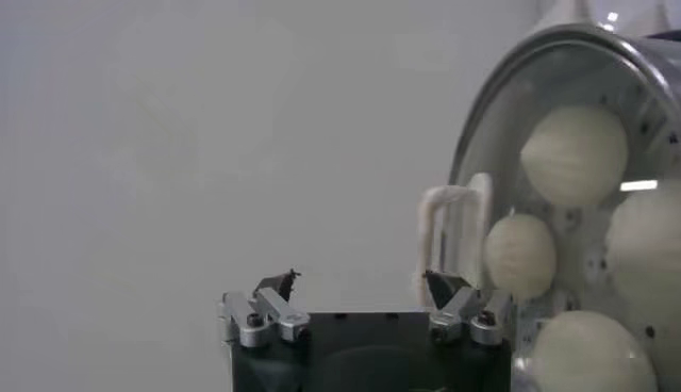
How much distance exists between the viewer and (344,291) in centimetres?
51.8

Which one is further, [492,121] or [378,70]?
[378,70]

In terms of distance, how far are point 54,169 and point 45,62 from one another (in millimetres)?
148

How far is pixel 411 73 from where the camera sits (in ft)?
1.783

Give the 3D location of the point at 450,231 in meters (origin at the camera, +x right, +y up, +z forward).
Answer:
(0.112, -0.035, 0.362)

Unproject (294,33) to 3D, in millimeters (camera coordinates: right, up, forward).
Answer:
(-74, 251, 535)

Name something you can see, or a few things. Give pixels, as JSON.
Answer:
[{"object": "handle", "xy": [427, 236]}]

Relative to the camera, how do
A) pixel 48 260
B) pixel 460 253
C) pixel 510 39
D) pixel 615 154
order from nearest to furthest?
1. pixel 615 154
2. pixel 460 253
3. pixel 48 260
4. pixel 510 39

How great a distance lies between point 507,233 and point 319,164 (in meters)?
0.290

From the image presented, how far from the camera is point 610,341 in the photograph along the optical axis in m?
0.208

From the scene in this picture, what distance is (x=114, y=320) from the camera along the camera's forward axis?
18.98 inches

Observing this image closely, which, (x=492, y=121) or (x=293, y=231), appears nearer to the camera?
(x=492, y=121)

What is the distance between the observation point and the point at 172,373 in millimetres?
488

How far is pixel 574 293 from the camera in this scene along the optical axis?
268mm

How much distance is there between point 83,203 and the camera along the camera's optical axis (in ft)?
1.585

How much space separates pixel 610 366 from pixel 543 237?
0.383 feet

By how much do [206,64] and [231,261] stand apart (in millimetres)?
291

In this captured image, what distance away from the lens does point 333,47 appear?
0.538 meters
